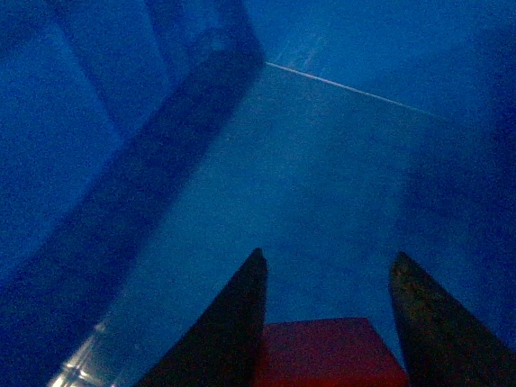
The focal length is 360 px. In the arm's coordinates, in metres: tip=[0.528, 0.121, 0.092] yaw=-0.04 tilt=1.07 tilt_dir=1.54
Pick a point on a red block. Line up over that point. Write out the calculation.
Red block: at (325, 351)
Going straight down, the gripper lands at: (309, 336)
Offset right in the image: about -0.002 m
Offset up in the image: about -0.024 m
Image right, in the arm's axes = (cos(yaw), sin(yaw)) = (cos(-0.04), sin(-0.04)) = (0.999, -0.040)
Image up, in the arm's axes = (-sin(yaw), cos(yaw)) = (0.040, 0.999)
Move = offset right * image right + offset up * image up = -0.002 * (0.999, -0.040) + (-0.024) * (0.040, 0.999) = (-0.003, -0.024) m
Target = tip + move = (0.528, 0.121) + (-0.003, -0.024) = (0.525, 0.097) m
Length of the move = sqrt((-0.003)^2 + (-0.024)^2) = 0.024 m
Lined up already (within 0.02 m)? 0.024 >= 0.02, so no
